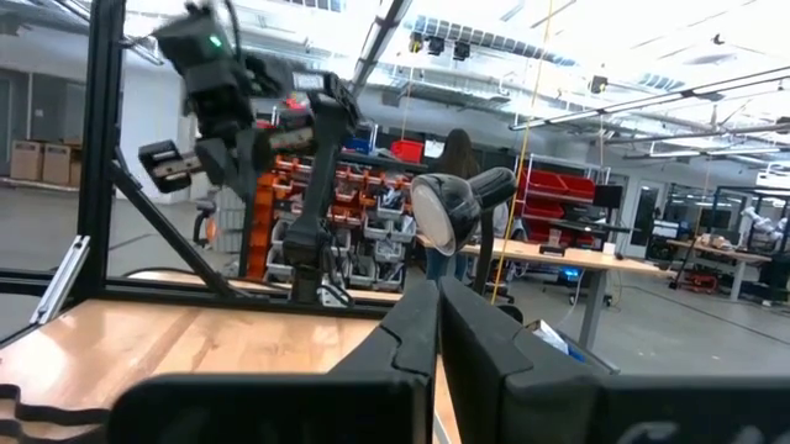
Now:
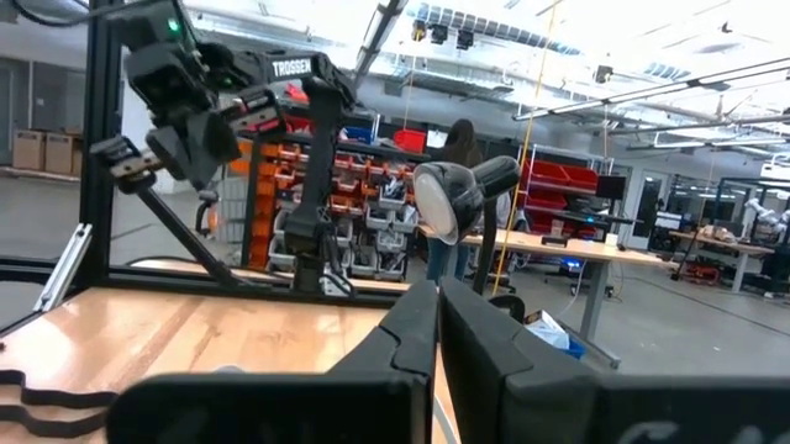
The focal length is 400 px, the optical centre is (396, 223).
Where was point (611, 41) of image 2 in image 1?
[605, 52]
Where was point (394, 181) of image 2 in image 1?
[392, 191]
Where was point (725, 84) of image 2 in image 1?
[718, 94]
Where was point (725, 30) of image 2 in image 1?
[717, 41]
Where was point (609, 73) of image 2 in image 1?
[604, 83]
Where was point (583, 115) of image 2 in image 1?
[579, 125]
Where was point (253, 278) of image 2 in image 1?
[251, 289]
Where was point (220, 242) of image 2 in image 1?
[217, 252]
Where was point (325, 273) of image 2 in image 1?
[323, 284]
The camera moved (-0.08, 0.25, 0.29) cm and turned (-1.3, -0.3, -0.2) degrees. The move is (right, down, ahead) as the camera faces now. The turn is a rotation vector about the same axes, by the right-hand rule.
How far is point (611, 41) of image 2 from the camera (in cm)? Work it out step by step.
Same point in image 1: (605, 52)
Lens distortion: small
Without the rotation = (605, 52) rotated by (1.3, 0.3, 0.2) degrees = (610, 41)
Disparity in x = 610 − 611 = -1 px, too small to triangulate
Depth ≈ 418.7 cm
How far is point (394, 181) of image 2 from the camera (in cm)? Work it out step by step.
Same point in image 1: (392, 191)
Lens distortion: small
Without the rotation = (392, 191) rotated by (1.3, 0.3, 0.2) degrees = (394, 182)
Disparity in y = 182 − 181 = 1 px, too small to triangulate
Depth ≈ 227.7 cm
